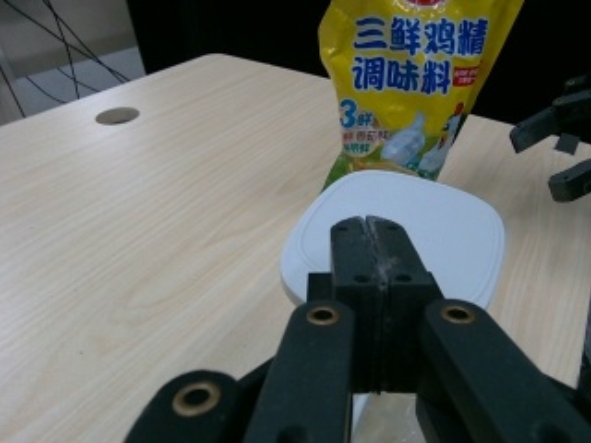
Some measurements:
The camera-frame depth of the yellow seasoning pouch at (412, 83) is 265 mm.
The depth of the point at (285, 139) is 448 mm.
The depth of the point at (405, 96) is 270 mm.
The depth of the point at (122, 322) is 262 mm.
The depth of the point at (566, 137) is 433 mm.
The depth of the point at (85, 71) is 1617 mm.
